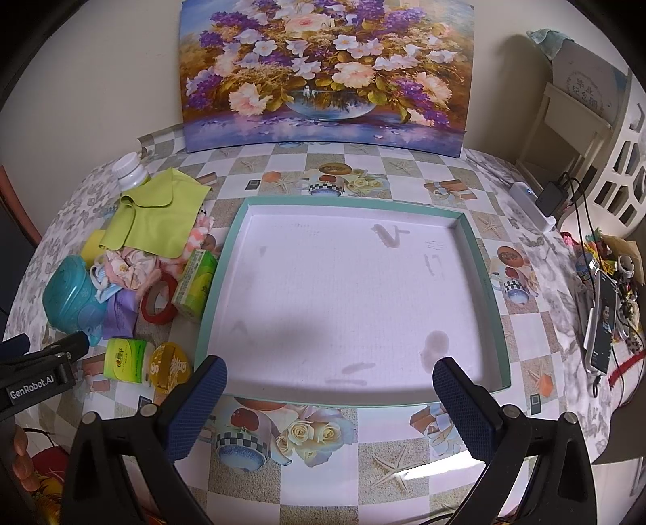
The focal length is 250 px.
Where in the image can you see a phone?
[601,327]

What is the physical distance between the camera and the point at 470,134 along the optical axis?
0.461 meters

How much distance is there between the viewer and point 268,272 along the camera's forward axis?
0.884 ft

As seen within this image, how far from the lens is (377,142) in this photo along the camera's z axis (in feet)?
1.408

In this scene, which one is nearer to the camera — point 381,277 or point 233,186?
point 381,277

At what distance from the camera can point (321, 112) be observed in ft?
1.281

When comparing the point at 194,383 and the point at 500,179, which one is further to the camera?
the point at 500,179

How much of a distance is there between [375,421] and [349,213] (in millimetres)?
245

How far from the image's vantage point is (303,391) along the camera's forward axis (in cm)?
20.7

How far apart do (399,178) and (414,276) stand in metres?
0.193

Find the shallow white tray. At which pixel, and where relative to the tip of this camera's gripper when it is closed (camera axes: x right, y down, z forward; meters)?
(477,258), offset (0.183, -0.068, 0.135)

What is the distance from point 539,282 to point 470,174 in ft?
0.819

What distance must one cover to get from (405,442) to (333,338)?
4.82 inches

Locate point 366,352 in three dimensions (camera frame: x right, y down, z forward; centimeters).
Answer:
(3.7, 6.4, 22.6)

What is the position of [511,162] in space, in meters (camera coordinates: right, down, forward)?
(0.523, -0.346, 0.494)

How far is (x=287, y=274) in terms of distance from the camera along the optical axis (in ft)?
0.882

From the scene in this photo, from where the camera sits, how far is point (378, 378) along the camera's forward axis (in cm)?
21.4

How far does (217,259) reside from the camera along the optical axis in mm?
283

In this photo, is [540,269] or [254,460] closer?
[254,460]
